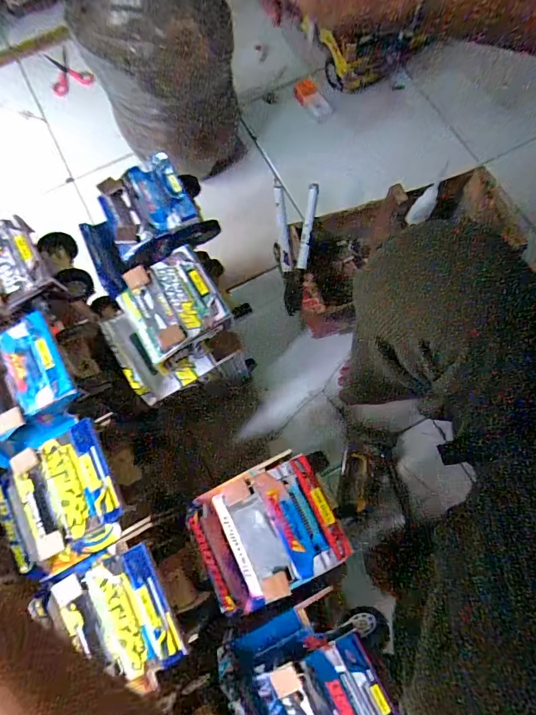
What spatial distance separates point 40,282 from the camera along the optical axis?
445 mm

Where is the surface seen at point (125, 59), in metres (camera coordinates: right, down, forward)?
(-0.210, -0.437, 0.587)

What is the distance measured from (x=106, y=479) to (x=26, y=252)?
26.9 centimetres

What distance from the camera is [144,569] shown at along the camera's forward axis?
364mm

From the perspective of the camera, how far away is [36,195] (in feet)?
2.844

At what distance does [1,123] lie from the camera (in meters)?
0.899

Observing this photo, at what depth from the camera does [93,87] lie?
0.888 metres

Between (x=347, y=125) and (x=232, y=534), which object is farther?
(x=347, y=125)

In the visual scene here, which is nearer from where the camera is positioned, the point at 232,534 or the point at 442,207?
the point at 232,534

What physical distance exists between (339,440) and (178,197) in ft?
1.594

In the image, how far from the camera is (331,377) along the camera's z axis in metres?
0.745

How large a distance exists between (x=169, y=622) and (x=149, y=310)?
12.03 inches

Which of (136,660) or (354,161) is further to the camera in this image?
(354,161)

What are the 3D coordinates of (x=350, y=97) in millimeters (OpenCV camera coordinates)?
(177, -559, 859)

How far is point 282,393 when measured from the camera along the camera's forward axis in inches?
29.39

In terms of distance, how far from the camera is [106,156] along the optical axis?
3.180 feet

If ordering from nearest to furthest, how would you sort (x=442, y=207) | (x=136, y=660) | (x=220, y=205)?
(x=136, y=660)
(x=442, y=207)
(x=220, y=205)

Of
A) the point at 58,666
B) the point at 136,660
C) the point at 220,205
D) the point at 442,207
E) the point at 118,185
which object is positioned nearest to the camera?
the point at 58,666

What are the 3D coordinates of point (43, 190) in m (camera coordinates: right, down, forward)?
(-0.487, -0.362, 0.865)

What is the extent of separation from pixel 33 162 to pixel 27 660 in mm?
962

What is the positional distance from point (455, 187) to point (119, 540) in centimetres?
71.6

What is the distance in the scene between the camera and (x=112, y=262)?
20.04 inches

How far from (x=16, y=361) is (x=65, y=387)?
6.4 centimetres
